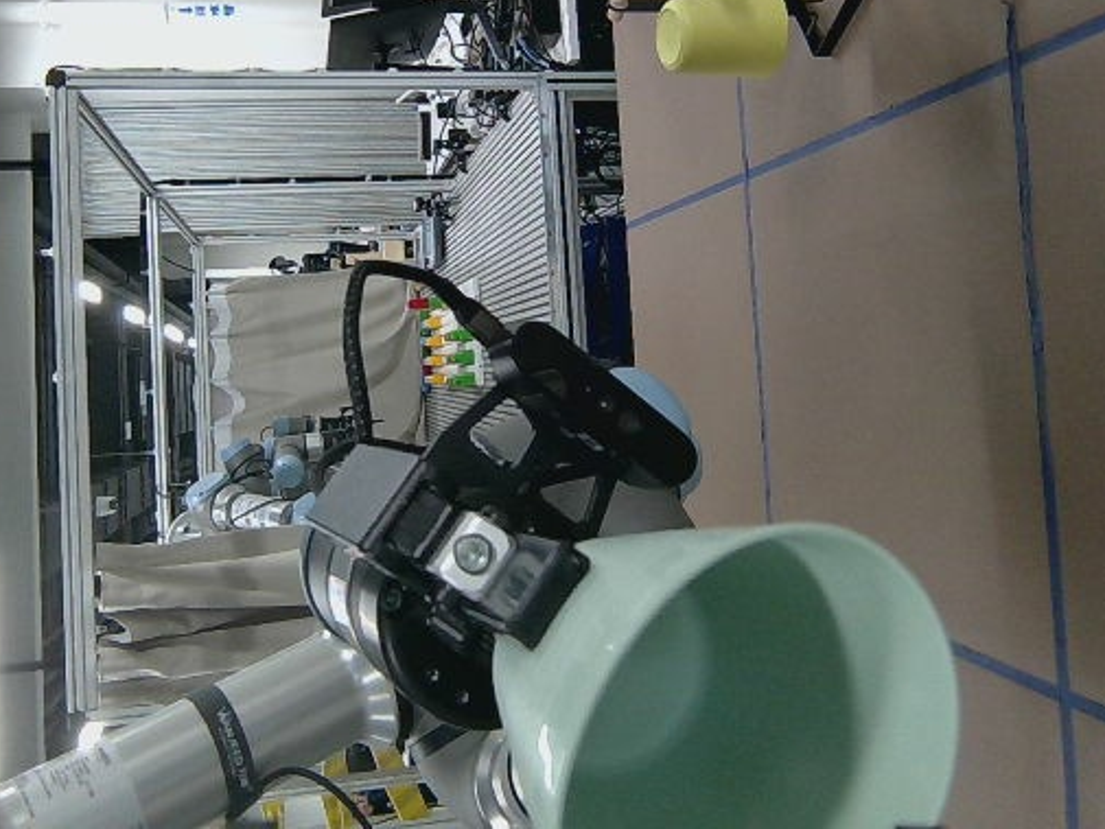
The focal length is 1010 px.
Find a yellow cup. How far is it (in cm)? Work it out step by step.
Position in the image: (731, 29)
Opposite edges: (657, 28), (786, 28)
Apparent span = 786 − 657 = 129 px
Physical span ≈ 9.9 cm
Depth = focal length × physical span / apparent span = 1010 × 9.9 / 129 = 77.5 cm
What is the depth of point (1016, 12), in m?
0.639
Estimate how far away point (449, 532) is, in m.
0.274
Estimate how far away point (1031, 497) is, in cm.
65.0
